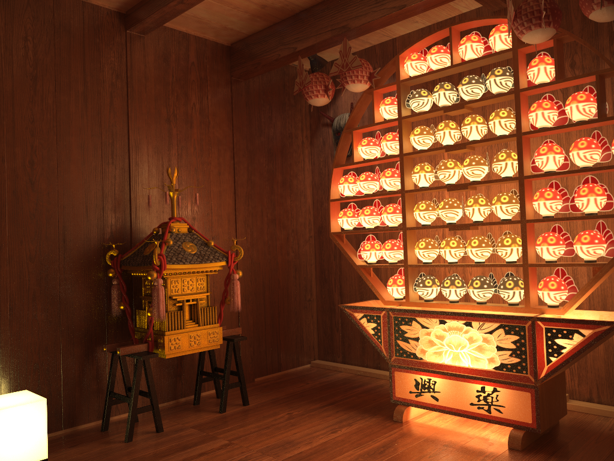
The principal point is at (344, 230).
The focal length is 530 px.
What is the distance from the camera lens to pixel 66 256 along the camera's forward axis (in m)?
3.04

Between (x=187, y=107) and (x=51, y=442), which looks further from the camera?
(x=187, y=107)

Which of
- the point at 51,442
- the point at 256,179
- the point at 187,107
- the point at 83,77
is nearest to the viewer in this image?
the point at 51,442

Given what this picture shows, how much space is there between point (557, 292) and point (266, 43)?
99.2 inches

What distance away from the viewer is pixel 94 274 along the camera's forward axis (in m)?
3.16

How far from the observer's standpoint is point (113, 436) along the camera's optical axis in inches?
114

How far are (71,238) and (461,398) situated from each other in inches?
93.1

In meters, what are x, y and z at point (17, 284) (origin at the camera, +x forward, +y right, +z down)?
(2.85, -1.76, 0.29)

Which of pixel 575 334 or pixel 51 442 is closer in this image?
pixel 575 334

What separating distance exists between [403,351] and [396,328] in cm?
14

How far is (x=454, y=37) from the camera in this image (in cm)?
296

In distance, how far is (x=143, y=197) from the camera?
3.40 meters

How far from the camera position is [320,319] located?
4499 mm

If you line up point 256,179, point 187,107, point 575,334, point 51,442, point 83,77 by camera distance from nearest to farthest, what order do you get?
point 575,334
point 51,442
point 83,77
point 187,107
point 256,179

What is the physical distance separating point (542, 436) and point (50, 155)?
3.05 metres

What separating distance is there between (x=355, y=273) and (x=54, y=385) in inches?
86.4

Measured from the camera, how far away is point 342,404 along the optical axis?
10.9 feet

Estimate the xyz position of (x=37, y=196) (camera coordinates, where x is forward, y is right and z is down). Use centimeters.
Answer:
(295, -170, -19)

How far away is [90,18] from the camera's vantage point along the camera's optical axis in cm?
322

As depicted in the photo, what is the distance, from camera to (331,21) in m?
3.29

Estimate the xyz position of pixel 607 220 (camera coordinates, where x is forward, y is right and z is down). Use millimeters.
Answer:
(2988, 1483, -56)

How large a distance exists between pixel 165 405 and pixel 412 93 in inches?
99.1

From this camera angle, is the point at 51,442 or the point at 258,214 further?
the point at 258,214
